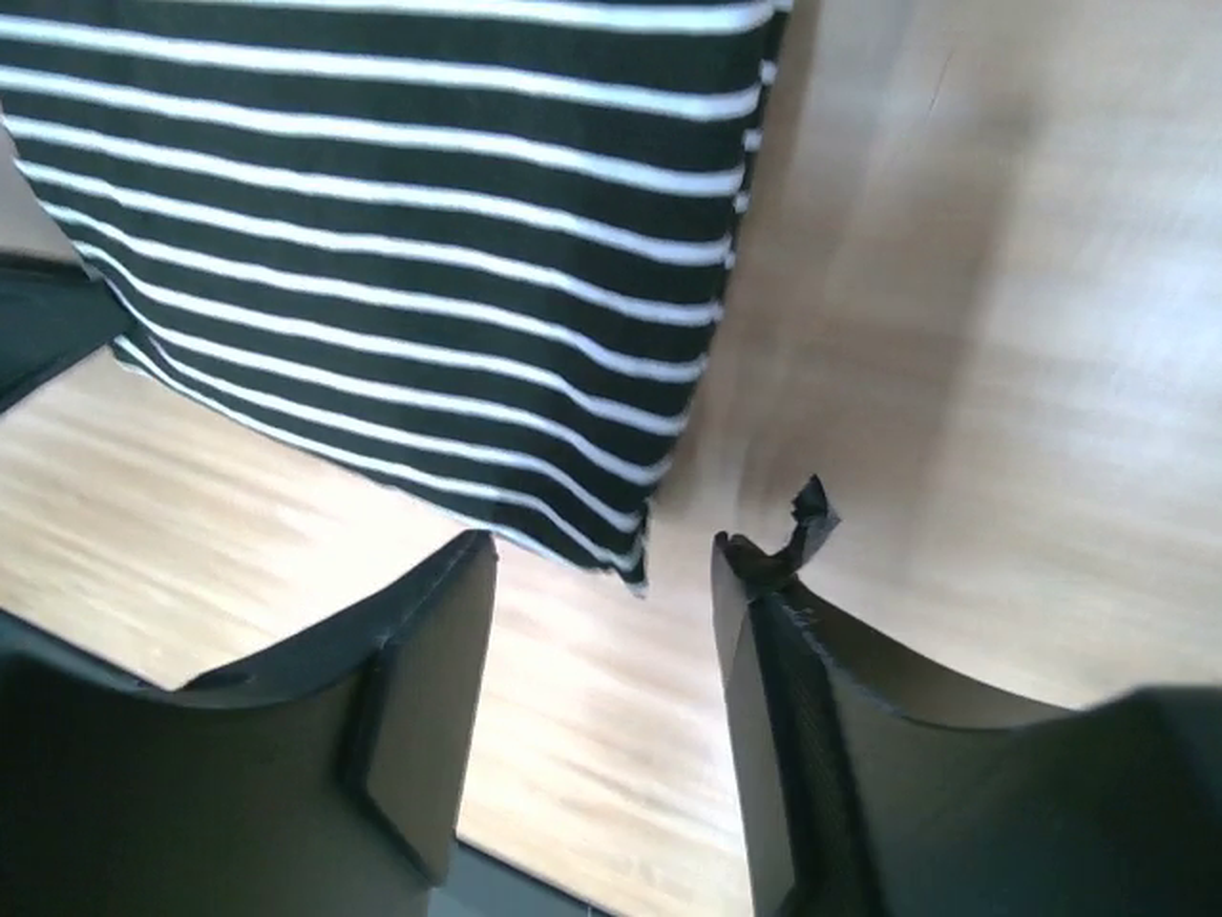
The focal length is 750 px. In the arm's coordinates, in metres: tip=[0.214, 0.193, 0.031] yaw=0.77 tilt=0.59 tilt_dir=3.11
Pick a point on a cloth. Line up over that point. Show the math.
Cloth: pixel (417, 237)
Going straight down, the gripper lands at: (620, 524)
Error right in the image ≈ -0.044 m
Error up in the image ≈ 0.055 m
Image right, in the arm's axes = (cos(yaw), sin(yaw)) = (cos(0.77), sin(0.77)) = (0.718, 0.696)
Image up, in the arm's axes = (-sin(yaw), cos(yaw)) = (-0.696, 0.718)
Move = error right * image right + error up * image up = -0.044 * (0.718, 0.696) + 0.055 * (-0.696, 0.718) = (-0.070, 0.009) m
Goal = tip + move = (0.214, 0.193) + (-0.070, 0.009) = (0.144, 0.202) m
Distance to move = sqrt((-0.070)^2 + 0.009^2) = 0.071 m
Lined up already (within 0.02 m)? 0.071 >= 0.02, so no
